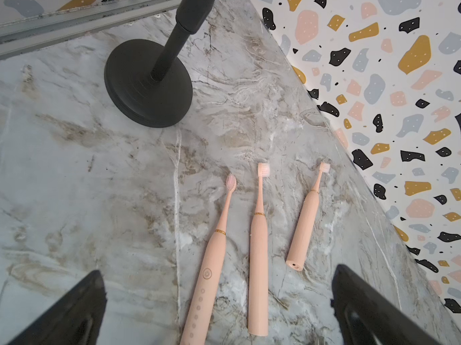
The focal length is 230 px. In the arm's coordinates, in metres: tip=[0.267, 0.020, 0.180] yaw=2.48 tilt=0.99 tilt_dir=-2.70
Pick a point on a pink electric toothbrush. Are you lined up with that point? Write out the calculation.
Pink electric toothbrush: pixel (197, 322)
Spot straight below the gripper: (120, 260)
Offset right in the image ~ 0.078 m
Offset up in the image ~ -0.056 m
Image right, in the arm's axes = (cos(yaw), sin(yaw)) = (cos(2.48), sin(2.48)) = (-0.789, 0.614)
Image up, in the arm's axes = (-sin(yaw), cos(yaw)) = (-0.614, -0.789)
Move = offset right * image right + offset up * image up = 0.078 * (-0.789, 0.614) + (-0.056) * (-0.614, -0.789) = (-0.027, 0.092) m
Goal = tip + move = (0.267, 0.020) + (-0.027, 0.092) = (0.240, 0.112) m
Distance to move = sqrt((-0.027)**2 + 0.092**2) = 0.096 m
Lined up (within 0.02 m)? 0.096 >= 0.02, so no
